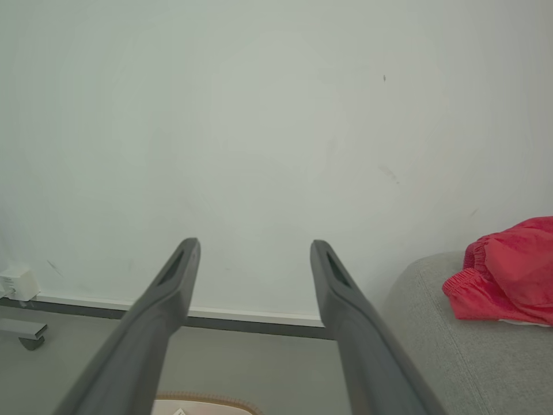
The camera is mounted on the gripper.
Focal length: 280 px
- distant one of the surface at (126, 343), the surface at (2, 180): the surface at (2, 180)
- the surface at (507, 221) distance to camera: 21.5 inches
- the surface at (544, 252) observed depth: 11.8 inches
